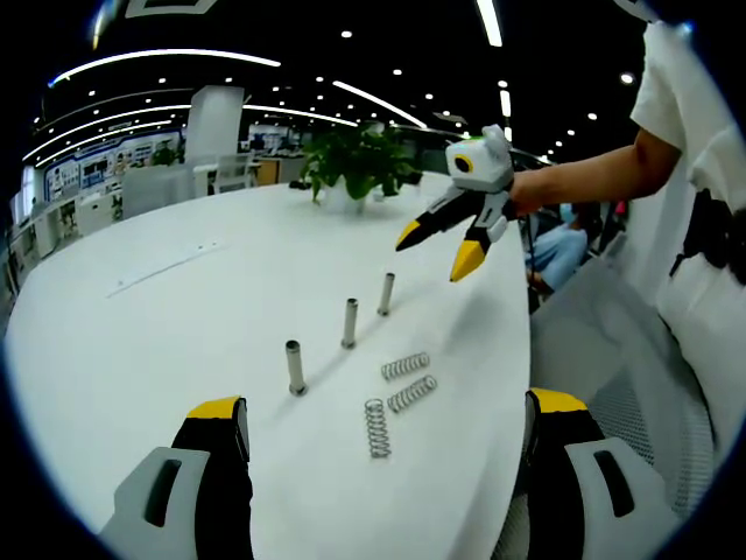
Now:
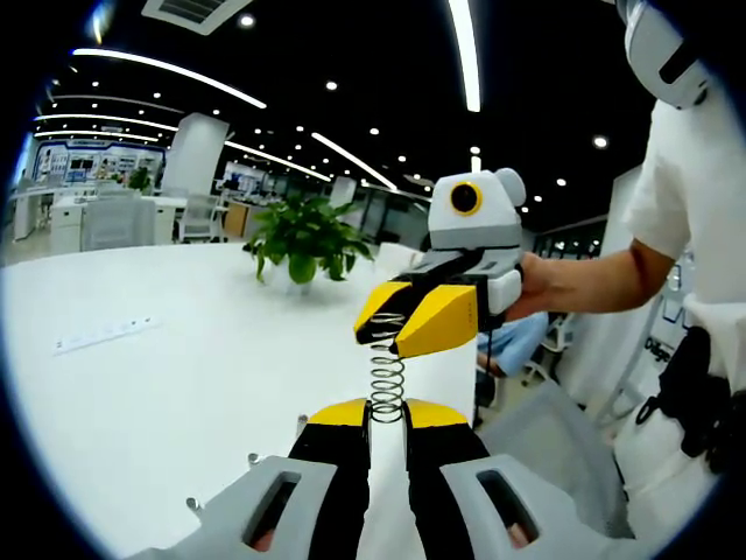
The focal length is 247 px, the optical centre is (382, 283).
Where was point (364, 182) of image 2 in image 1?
[392, 123]
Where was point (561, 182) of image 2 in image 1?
[592, 116]
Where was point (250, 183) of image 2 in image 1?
[275, 140]
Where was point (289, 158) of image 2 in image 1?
[312, 109]
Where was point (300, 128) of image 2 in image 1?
[320, 79]
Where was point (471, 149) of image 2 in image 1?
[499, 83]
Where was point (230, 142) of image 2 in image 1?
[248, 105]
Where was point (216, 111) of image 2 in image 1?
[228, 79]
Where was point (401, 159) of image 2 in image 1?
[428, 97]
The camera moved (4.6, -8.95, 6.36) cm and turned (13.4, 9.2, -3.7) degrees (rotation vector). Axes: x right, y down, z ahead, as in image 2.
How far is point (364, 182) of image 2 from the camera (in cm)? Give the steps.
In image 1: (392, 123)
Lens distortion: too large to triangulate
Estimated depth ≈ 562.8 cm
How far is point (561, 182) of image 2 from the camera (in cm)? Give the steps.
In image 1: (592, 116)
Lens distortion: too large to triangulate
Estimated depth ≈ 327.6 cm
